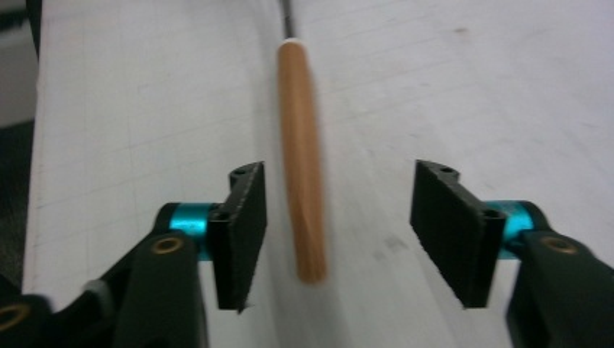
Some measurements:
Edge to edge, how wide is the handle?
16 mm.
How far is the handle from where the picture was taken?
138 mm.
